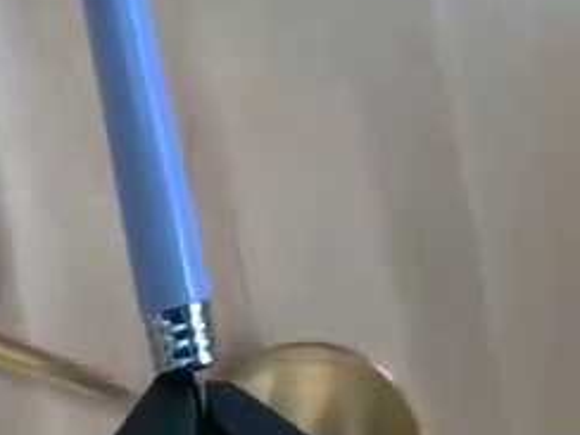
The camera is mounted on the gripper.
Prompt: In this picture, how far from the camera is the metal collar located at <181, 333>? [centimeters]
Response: 10.0cm

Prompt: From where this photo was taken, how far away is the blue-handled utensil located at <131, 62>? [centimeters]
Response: 10.6cm

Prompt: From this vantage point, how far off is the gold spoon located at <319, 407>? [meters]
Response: 0.142m

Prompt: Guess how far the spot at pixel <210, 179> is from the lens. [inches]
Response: 6.0in

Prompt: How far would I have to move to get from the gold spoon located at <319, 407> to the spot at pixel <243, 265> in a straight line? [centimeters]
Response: 3.1cm

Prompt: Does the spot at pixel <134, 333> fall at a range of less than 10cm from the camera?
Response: no

